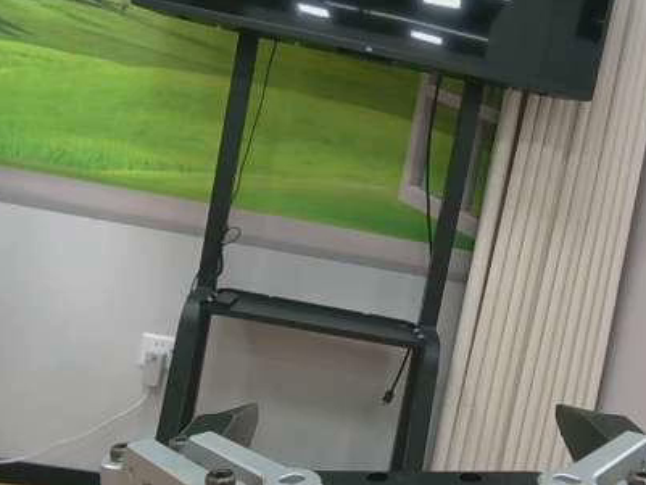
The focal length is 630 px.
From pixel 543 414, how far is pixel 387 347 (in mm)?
420

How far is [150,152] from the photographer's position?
1559 millimetres

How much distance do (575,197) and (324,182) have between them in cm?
60.3

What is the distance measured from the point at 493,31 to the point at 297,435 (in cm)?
108.1

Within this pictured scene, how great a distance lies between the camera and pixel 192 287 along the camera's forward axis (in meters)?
1.447

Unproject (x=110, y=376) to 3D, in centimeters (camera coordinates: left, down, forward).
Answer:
(52.7, 33.5, 160.1)

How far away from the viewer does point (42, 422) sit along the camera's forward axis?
5.274ft

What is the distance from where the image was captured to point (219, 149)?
144.7 cm

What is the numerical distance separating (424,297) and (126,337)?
2.435ft

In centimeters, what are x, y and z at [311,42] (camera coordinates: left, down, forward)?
(2.1, -40.8, 131.5)

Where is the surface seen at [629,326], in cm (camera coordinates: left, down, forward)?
(-73.0, 20.0, 143.7)

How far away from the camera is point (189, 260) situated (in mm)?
1583

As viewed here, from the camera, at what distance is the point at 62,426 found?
160.9cm

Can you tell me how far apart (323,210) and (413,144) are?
0.911 ft

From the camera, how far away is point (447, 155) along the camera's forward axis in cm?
156.9

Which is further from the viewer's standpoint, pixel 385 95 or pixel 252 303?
pixel 385 95

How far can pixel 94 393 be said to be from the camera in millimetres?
1604

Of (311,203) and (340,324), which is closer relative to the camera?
(340,324)

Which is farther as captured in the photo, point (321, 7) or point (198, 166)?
point (198, 166)

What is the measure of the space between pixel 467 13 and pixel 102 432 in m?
1.312

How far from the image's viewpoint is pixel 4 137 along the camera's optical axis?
155.0 centimetres
